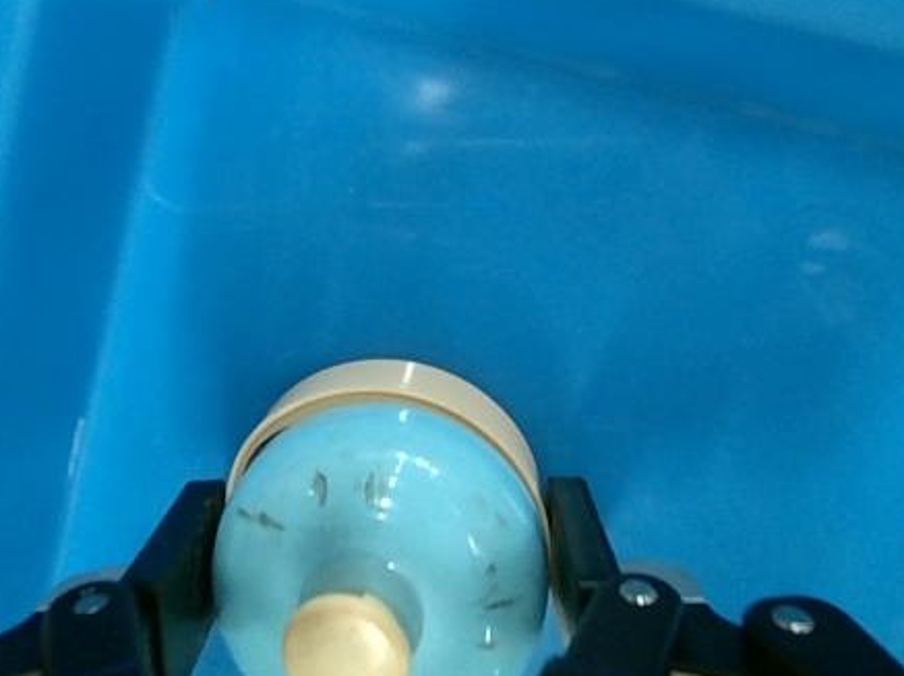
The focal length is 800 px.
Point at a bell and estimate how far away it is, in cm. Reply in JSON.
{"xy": [383, 517], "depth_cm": 12.2}
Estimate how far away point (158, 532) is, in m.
0.13
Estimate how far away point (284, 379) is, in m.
0.16
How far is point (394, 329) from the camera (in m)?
0.16
